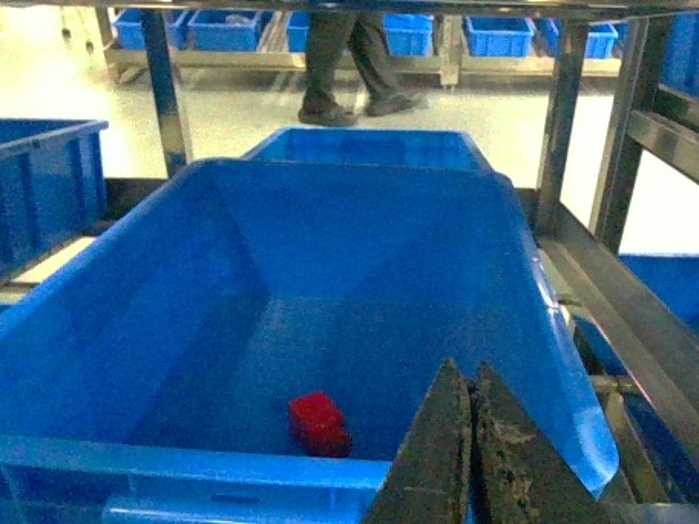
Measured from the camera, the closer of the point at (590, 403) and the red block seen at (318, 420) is the point at (590, 403).
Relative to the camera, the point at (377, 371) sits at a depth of 23.6 inches.
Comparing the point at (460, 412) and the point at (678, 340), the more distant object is the point at (678, 340).
